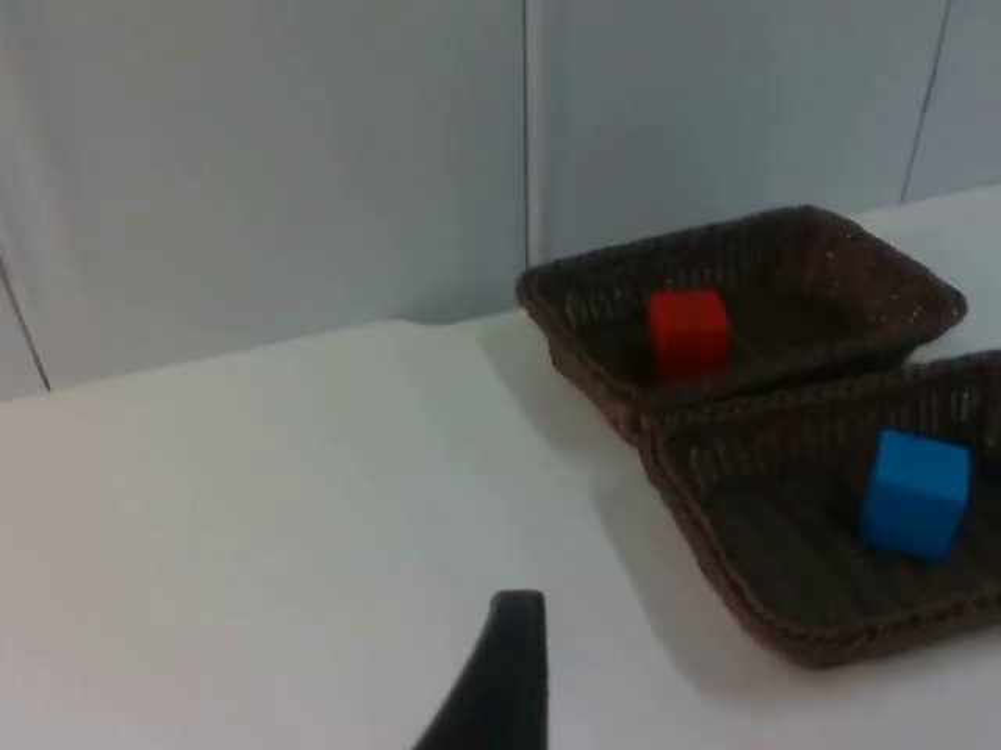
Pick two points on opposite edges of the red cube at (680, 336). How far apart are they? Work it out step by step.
Physical size ≈ 5.5 cm
Edges: (650, 338), (729, 334)
Size in the image = √((729 − 650)² + (338 − 334)²) = 79 px
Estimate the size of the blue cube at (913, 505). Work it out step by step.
Physical size ≈ 6.9 cm
Edges: (902, 553), (930, 439)
Size in the image = √((930 − 902)² + (553 − 439)²) = 117 px
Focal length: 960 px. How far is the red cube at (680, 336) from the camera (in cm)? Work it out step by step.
Depth = focal length × physical size ÷ size in the image = 960 × 5.5 ÷ 79 = 66.8 cm
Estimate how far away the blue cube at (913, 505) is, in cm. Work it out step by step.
Depth = focal length × physical size ÷ size in the image = 960 × 6.9 ÷ 117 = 56.6 cm
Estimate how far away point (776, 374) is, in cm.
62.8
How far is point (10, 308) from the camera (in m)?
0.70
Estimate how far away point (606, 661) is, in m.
0.53
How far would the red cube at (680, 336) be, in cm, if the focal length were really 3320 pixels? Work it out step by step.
Depth = focal length × physical size ÷ size in the image = 3320 × 5.5 ÷ 79 = 231.1 cm
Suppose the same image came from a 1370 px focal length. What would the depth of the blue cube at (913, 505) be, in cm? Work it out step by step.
Depth = focal length × physical size ÷ size in the image = 1370 × 6.9 ÷ 117 = 80.8 cm
